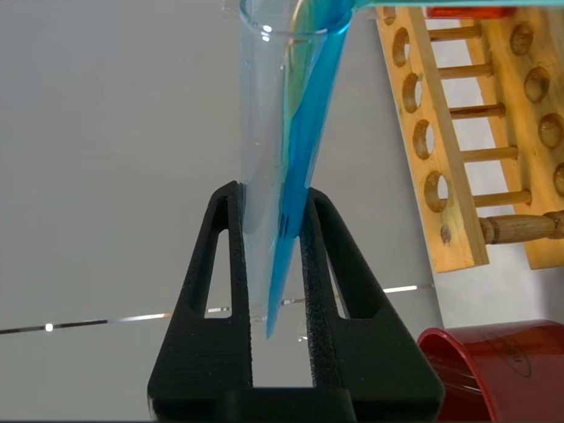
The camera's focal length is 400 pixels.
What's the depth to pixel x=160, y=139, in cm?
The camera is 42.7 centimeters from pixel x=160, y=139.
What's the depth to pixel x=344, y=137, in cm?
The camera is 46.0 centimeters from pixel x=344, y=137.
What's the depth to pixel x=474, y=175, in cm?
The camera is 33.5 centimeters from pixel x=474, y=175.
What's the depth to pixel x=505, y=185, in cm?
The camera is 30.0 centimeters from pixel x=505, y=185.
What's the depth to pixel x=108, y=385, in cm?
The camera is 37.6 centimeters from pixel x=108, y=385.
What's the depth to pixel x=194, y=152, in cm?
The camera is 43.1 centimeters from pixel x=194, y=152.
